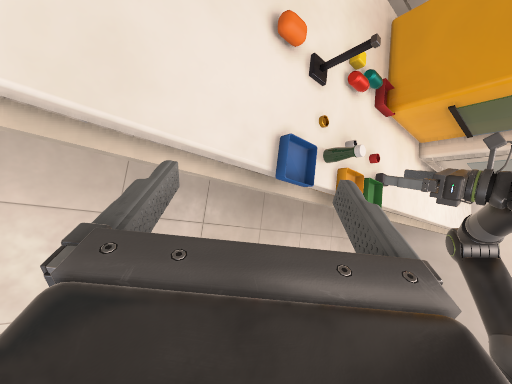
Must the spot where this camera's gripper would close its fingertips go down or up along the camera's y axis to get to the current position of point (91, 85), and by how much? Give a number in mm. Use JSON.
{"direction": "up", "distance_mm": 154}

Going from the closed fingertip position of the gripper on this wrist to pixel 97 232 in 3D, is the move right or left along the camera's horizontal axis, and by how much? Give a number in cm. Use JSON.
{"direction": "left", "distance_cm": 5.2}

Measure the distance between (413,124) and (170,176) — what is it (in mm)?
1229

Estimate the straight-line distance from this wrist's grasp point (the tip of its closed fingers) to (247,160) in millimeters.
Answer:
376

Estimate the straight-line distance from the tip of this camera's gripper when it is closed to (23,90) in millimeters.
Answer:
362

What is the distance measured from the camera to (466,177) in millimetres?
434

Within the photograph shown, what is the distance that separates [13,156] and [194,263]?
4.098ft

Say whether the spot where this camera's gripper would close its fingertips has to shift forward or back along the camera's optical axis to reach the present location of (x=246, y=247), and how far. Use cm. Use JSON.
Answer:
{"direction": "back", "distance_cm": 8.8}

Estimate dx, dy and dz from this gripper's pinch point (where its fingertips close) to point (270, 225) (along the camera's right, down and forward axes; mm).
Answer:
(106, 256, 1570)

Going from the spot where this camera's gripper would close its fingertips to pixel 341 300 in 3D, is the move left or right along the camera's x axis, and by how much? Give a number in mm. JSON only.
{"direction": "right", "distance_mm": 21}

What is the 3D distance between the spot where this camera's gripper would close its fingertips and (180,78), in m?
0.37

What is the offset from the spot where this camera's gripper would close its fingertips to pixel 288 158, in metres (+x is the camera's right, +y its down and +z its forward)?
(0.084, -0.082, 0.450)

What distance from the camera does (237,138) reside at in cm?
51.6

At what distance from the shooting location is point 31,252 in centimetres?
92.7

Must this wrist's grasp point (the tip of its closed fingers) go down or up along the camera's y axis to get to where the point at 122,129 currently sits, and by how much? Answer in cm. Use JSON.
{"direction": "up", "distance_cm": 10.2}

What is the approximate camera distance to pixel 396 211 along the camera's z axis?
3.565 feet

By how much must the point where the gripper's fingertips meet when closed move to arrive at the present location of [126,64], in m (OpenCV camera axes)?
(-0.213, -0.202, 0.216)

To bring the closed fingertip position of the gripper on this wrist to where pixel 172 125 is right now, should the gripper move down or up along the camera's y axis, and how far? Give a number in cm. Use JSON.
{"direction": "up", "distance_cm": 11.5}

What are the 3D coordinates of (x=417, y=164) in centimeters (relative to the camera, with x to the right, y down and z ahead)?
(86.4, -14.7, 124.6)

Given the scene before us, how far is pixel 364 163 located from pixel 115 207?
0.91 meters
